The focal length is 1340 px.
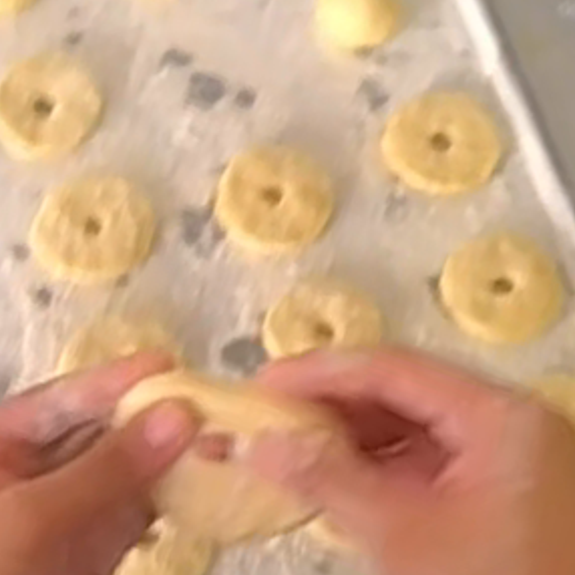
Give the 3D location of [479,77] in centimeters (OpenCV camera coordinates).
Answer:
(10.6, -11.6, 74.1)

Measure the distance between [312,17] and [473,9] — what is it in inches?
3.59

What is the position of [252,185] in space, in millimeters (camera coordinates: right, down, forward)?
(-19, -54, 709)

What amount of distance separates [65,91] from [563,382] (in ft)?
1.016

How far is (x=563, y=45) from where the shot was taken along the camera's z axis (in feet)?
2.426

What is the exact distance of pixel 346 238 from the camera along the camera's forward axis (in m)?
0.704

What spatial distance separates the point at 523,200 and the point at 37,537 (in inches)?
15.19

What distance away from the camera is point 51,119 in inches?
28.54

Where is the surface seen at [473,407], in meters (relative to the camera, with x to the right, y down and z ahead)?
(0.052, 0.034, 0.378)

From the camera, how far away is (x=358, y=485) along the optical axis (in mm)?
389

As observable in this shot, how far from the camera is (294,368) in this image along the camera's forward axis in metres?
0.406

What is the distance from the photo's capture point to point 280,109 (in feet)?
2.428

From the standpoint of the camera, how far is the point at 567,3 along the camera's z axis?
2.462 ft

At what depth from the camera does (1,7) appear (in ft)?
2.486

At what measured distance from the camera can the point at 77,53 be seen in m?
0.749
